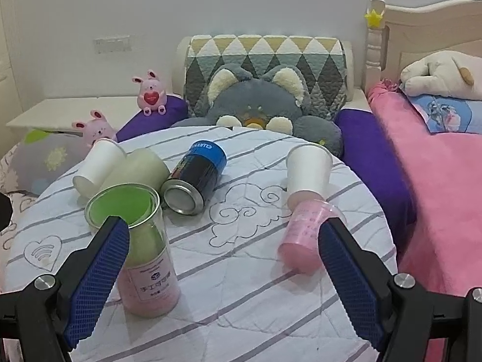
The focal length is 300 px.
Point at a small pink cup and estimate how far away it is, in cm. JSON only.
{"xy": [299, 251], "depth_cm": 28.9}
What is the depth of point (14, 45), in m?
1.598
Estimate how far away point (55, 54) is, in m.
1.566
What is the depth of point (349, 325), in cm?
23.8
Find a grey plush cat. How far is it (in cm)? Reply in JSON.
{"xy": [275, 101], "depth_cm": 102.3}
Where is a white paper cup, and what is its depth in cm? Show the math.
Pixel: (310, 162)
Edges: (287, 176), (329, 175)
Apparent size = sqrt((329 - 287)^2 + (176 - 175)^2) = 42 px
True size ≈ 5.8 cm
Depth = focal length * true size / apparent size = 300 * 5.8 / 42 = 41.4 cm
